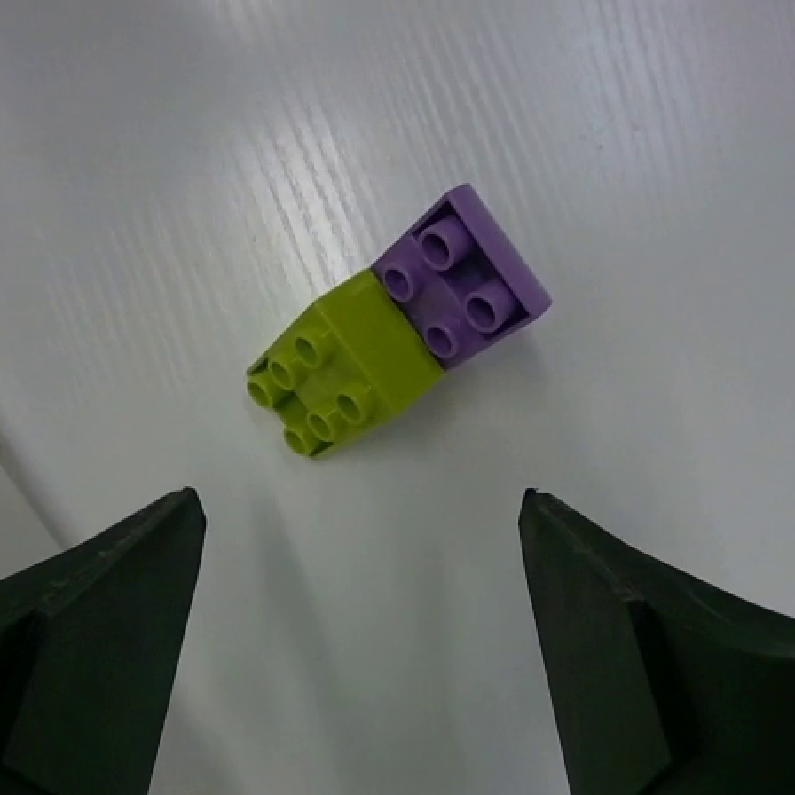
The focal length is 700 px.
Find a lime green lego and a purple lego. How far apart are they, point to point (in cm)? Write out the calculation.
Lime green lego: pixel (352, 364), depth ≈ 16.1 cm
Purple lego: pixel (453, 274), depth ≈ 15.4 cm
Difference in the image plane ≈ 3.0 cm
Depth difference = 16.1 - 15.4 = 0.7 cm
Distance = sqrt(difference in the image plane^2 + depth difference^2) = sqrt(3.0^2 + 0.7^2) = 3.1 cm
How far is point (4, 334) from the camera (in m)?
0.195
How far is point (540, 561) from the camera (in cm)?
13.8
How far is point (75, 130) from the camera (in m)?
0.188
